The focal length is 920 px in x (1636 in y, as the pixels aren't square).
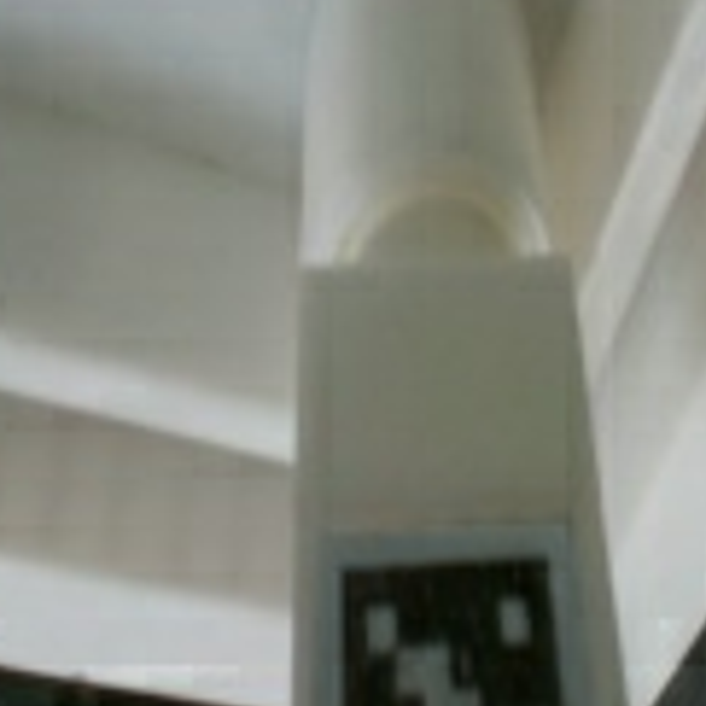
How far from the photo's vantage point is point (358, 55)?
119mm

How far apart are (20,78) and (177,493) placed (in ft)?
0.15

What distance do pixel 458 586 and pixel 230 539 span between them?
77mm

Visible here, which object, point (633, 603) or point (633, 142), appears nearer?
point (633, 142)

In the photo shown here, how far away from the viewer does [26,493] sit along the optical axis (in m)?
0.15

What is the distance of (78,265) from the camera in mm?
136

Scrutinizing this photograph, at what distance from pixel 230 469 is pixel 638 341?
69 millimetres

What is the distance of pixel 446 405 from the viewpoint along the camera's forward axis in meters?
0.10

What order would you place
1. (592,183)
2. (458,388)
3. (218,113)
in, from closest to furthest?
(458,388) → (592,183) → (218,113)

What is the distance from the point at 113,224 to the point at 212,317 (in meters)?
0.02

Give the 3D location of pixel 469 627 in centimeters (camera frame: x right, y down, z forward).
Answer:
(1.1, 1.4, 8.6)

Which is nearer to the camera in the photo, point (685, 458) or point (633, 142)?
point (633, 142)

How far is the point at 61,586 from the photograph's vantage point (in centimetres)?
15.3

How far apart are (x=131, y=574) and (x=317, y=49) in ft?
0.20

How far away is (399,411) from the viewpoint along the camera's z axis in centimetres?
9.4

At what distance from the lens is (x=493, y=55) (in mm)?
117

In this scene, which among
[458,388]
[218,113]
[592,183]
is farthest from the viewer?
[218,113]

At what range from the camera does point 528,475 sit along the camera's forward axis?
0.09 metres

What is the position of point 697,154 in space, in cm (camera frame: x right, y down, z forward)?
(4.6, -1.5, 12.1)

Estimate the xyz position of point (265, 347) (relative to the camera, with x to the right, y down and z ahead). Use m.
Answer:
(-0.013, -0.001, 0.138)

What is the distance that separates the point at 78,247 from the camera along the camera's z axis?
0.449 ft

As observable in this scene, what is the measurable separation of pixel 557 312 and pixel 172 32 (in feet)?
0.22

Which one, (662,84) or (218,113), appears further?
(218,113)
